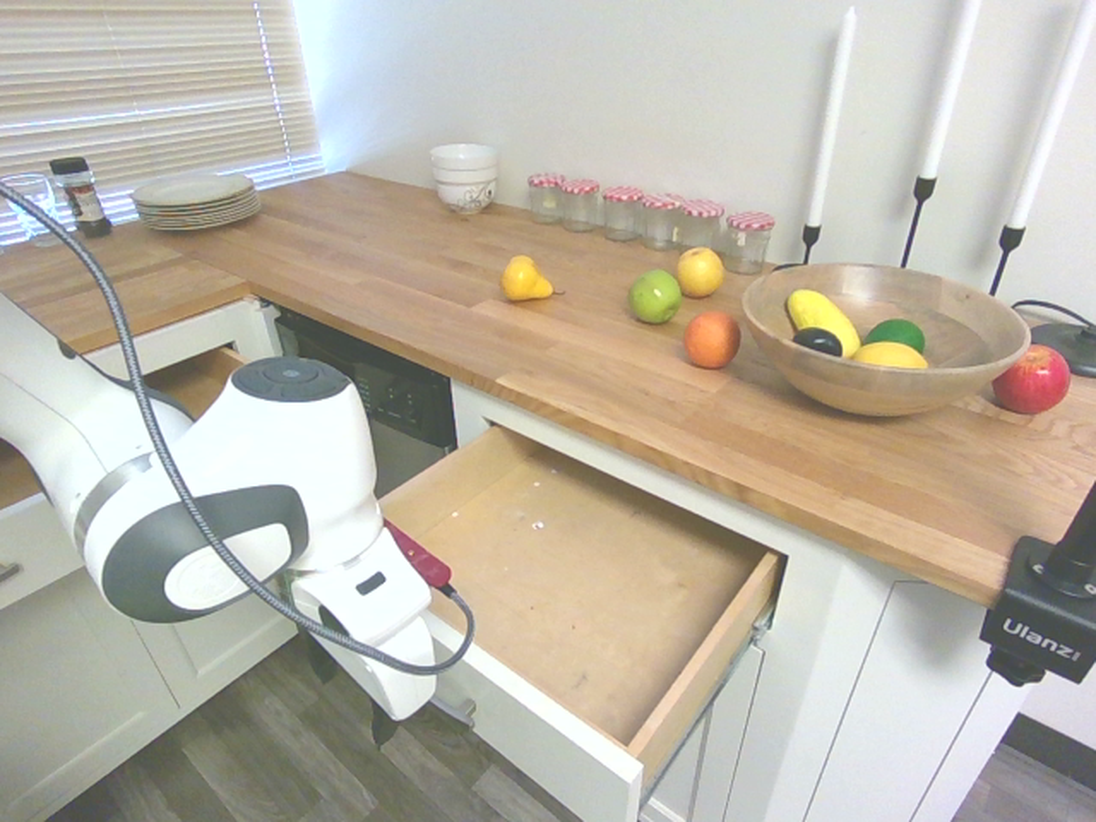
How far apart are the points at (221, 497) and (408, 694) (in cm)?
20.2
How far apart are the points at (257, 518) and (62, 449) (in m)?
0.141
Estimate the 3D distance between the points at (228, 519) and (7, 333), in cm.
15.5
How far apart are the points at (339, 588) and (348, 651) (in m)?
0.077
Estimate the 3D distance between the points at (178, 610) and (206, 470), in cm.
7.9
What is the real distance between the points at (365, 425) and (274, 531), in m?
0.087
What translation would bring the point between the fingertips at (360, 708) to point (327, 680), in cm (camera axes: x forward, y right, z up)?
1.3, -3.4, 1.9
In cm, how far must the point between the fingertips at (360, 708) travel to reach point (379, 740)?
4.9
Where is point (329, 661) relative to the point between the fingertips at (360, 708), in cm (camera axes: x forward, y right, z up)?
0.5, -3.0, 4.0
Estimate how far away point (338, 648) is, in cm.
51.7
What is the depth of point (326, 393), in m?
0.405
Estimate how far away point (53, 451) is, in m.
0.409
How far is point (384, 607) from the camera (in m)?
0.454
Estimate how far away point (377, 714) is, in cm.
53.8
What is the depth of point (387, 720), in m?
0.547
